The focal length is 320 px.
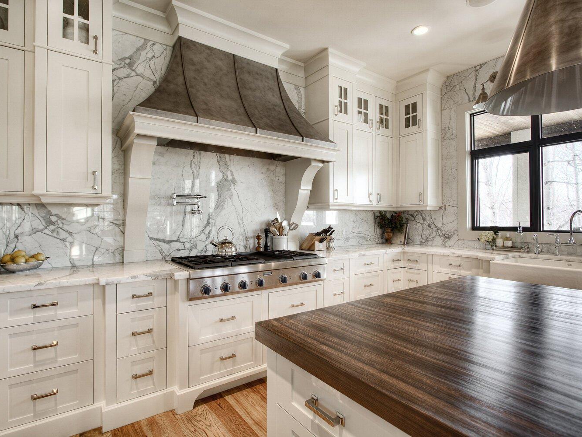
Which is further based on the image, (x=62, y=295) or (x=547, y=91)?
(x=62, y=295)

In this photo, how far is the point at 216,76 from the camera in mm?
2784

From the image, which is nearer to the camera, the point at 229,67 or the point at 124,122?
the point at 124,122

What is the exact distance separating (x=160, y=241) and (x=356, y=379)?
2384 millimetres

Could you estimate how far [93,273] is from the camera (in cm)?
208

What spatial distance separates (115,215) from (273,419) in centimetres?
213

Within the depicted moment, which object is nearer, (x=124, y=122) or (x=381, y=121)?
(x=124, y=122)

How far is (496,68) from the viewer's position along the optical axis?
11.8ft

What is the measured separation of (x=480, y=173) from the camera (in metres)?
3.90

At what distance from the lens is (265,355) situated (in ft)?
8.28

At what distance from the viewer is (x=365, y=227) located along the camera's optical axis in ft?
14.2

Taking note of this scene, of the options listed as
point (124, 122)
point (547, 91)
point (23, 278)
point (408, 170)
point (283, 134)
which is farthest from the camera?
point (408, 170)

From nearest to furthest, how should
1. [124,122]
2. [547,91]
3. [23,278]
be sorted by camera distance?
1. [547,91]
2. [23,278]
3. [124,122]

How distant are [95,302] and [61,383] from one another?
0.49 meters

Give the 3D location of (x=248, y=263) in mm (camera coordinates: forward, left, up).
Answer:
(2427, 323, -344)

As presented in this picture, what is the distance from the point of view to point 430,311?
45.7 inches

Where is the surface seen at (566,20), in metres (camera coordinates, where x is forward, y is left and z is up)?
(0.83, -0.69, 0.50)

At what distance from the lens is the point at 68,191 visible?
2057 mm

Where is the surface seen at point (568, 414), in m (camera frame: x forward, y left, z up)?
(0.54, -0.46, -0.32)

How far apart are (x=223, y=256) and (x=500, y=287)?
6.46 feet

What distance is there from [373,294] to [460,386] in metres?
2.98

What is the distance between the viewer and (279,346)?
3.01ft

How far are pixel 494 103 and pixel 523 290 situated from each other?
0.85 metres
